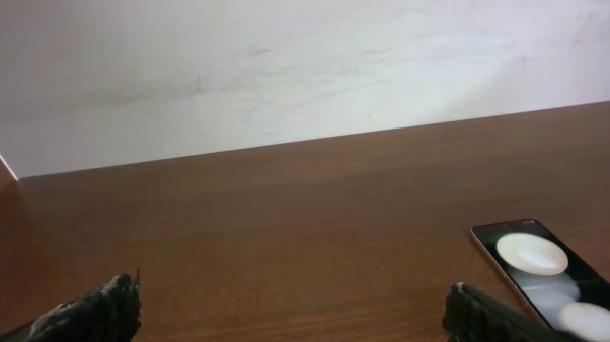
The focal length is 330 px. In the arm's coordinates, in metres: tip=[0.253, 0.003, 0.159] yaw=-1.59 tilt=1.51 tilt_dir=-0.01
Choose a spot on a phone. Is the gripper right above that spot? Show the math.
Phone: pixel (574, 300)
Where the gripper would land: below the picture
Error right in the picture ≈ 0.206 m
Error up in the picture ≈ 0.121 m
Picture right, in the arm's axes = (cos(yaw), sin(yaw)) = (cos(-1.59), sin(-1.59)) = (-0.019, -1.000)
Picture up, in the arm's axes = (-sin(yaw), cos(yaw)) = (1.000, -0.019)
Move = error right * picture right + error up * picture up = 0.206 * (-0.019, -1.000) + 0.121 * (1.000, -0.019) = (0.117, -0.208) m
Target = tip + move = (0.253, 0.003) + (0.117, -0.208) = (0.370, -0.205) m
Distance to move = sqrt(0.117^2 + (-0.208)^2) = 0.239 m
Lined up (within 0.02 m)? 0.239 >= 0.02, so no
